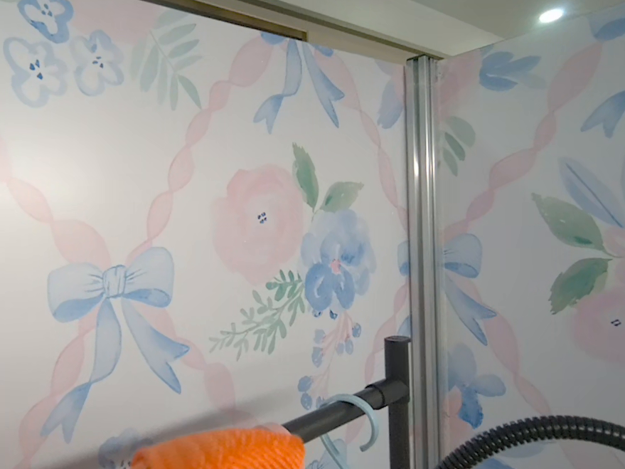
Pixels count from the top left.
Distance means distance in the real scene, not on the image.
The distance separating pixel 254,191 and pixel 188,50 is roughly 176 millimeters.
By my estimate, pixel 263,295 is 605 millimeters from the camera.
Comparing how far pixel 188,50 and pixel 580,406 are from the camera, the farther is pixel 580,406.
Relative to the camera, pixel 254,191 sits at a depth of 593 millimeters.
